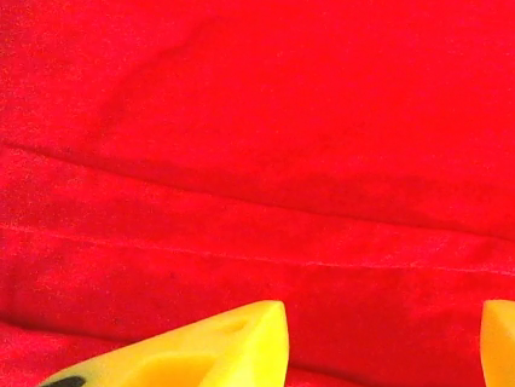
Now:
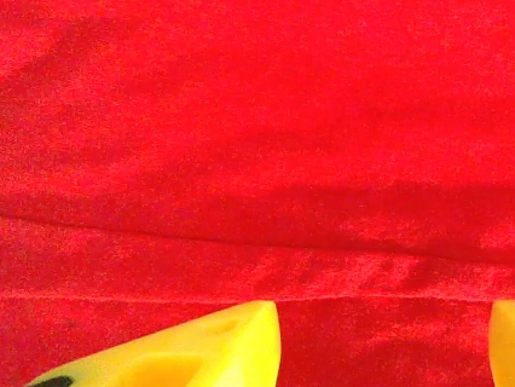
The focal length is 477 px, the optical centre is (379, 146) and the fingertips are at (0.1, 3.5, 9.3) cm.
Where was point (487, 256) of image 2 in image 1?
out of view
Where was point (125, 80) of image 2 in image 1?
[237, 69]
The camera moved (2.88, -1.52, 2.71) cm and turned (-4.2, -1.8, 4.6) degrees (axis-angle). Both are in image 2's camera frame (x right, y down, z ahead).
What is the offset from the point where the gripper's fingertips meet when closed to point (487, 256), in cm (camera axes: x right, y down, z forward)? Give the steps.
Same point in image 1: out of view, so can't triangulate
Depth ~ 12.8 cm
Right of the camera = (x - centre x) * depth / focal length = (487 - 379) * 12.8 / 477 = 2.9 cm
Down from the camera = (y - centre y) * depth / focal length = (256 - 146) * 12.8 / 477 = 3.0 cm
From the fingertips = (right, down, depth) - fingertips = (2.9, 3.0, 12.8) - (0.1, 3.5, 9.3) = (2.8, -0.5, 3.5) cm
Between the fingers? no
